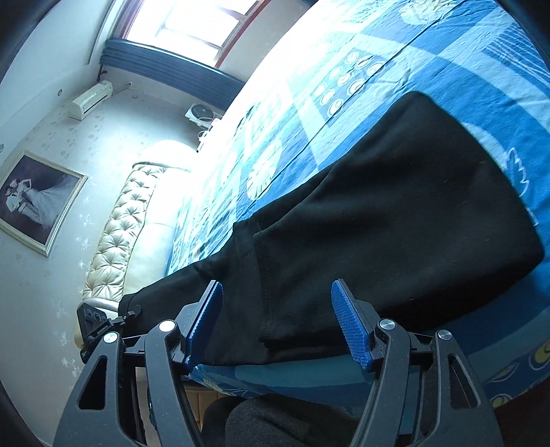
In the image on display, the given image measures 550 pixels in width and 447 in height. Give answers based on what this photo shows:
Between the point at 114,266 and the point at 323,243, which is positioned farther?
the point at 114,266

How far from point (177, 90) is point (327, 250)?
10.255 feet

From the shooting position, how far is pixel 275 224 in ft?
0.761

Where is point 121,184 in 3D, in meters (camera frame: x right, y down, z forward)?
(-1.406, -0.423, 1.478)

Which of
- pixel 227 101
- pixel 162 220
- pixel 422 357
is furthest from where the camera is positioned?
pixel 227 101

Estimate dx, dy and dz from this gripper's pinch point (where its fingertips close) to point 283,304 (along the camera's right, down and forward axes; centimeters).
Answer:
(0.4, 3.4, 6.6)

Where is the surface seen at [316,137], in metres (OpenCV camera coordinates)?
(0.054, -0.134, 0.275)

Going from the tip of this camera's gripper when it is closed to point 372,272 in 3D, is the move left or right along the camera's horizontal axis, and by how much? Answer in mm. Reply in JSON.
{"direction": "right", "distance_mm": 61}

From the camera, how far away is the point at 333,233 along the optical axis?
0.166 meters

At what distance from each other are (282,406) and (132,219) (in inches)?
58.10

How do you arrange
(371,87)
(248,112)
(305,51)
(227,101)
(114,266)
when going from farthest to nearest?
(227,101) > (114,266) > (248,112) > (305,51) > (371,87)

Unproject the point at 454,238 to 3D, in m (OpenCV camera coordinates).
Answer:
(0.097, 0.004, 0.085)

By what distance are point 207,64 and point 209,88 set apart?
40.7cm

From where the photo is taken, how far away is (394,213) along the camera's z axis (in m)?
0.124

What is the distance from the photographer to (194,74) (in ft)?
6.604

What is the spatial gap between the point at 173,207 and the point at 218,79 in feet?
6.457

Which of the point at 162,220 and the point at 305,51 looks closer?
the point at 305,51

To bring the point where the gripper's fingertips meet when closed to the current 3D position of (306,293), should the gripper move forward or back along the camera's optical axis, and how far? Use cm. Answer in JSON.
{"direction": "forward", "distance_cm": 4.5}

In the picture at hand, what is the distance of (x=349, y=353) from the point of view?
0.452 feet

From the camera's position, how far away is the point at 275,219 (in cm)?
26.2

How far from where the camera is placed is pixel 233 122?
0.898m

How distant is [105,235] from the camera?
3.533 feet

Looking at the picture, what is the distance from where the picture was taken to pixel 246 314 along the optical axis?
0.825 feet

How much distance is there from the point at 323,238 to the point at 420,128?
11.7 cm

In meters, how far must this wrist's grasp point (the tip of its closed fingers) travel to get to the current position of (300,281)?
0.060

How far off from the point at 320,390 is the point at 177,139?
2.562 m
